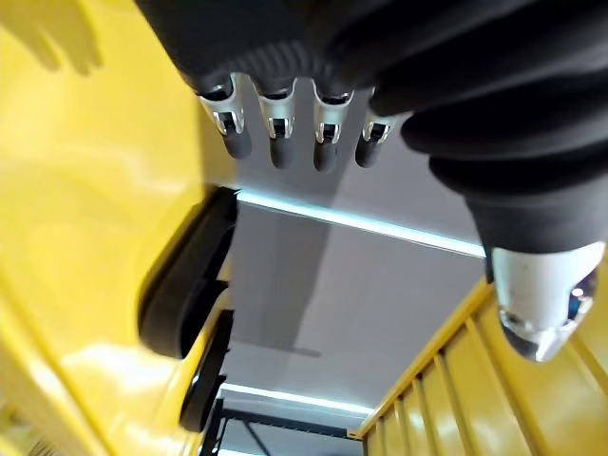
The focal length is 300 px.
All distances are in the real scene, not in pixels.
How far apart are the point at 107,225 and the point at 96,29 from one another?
127 mm

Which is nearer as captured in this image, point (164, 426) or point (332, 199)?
point (164, 426)

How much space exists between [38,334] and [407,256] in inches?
38.62

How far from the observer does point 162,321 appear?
0.312 metres

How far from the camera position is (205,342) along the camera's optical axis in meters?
0.651

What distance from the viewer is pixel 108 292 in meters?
0.249

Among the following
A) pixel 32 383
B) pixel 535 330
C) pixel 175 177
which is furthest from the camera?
pixel 175 177

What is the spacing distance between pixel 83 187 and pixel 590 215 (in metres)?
0.245

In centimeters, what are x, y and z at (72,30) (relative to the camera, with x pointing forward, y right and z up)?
(15.8, -12.8, 11.6)

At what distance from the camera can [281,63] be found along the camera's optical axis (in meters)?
0.067

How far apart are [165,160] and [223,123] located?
0.150m

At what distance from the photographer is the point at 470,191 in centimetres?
7.4

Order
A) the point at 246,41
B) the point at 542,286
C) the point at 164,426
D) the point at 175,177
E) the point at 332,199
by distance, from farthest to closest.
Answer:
the point at 332,199, the point at 164,426, the point at 175,177, the point at 542,286, the point at 246,41

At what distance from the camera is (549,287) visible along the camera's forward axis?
11.8cm

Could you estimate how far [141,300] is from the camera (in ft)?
1.018

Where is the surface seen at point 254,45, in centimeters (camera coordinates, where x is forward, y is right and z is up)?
(6.6, -1.3, 4.4)

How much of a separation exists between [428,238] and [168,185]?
0.858 metres

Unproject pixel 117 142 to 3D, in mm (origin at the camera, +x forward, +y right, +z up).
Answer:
(217, -140, 75)

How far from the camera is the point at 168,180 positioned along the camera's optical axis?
1.010 feet

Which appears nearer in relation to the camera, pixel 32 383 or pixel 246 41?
pixel 246 41

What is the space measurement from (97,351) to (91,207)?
13.2cm

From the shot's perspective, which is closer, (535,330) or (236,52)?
(236,52)

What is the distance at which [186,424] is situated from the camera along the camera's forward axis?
23.71 inches
